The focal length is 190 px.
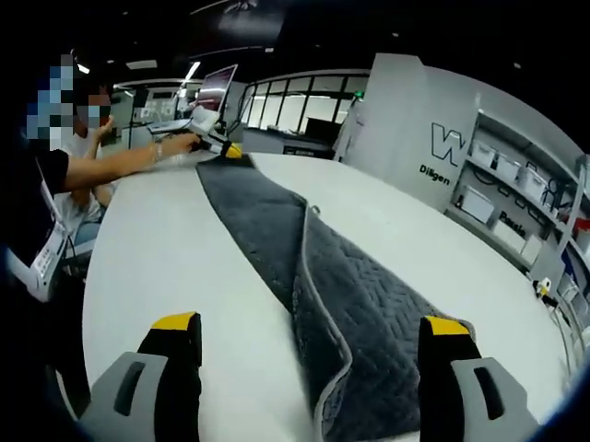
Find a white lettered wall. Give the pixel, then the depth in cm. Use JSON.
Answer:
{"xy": [442, 147], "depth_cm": 190.2}

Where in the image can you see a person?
(55, 175)

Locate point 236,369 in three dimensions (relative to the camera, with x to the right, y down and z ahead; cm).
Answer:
(-5.4, 10.9, 11.5)

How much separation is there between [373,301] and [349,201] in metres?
0.36

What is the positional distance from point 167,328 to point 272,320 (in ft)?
0.36

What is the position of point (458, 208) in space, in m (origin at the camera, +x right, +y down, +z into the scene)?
(1.634, -0.221, 1.609)

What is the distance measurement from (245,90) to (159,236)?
763.1cm

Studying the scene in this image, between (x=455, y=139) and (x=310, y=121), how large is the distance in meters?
3.01

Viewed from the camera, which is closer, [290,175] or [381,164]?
[290,175]

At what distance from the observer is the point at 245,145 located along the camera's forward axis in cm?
295.8

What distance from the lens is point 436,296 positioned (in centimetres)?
24.5

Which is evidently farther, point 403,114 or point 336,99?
point 336,99

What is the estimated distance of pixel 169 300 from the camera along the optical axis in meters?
0.15

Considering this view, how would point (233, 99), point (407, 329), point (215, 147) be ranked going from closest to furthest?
point (407, 329) < point (215, 147) < point (233, 99)

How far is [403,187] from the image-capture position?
95.51 inches

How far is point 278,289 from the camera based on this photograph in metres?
0.20

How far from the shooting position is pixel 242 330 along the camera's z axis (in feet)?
0.49

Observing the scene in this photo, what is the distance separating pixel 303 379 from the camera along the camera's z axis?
0.12m

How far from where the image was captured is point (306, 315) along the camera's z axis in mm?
158
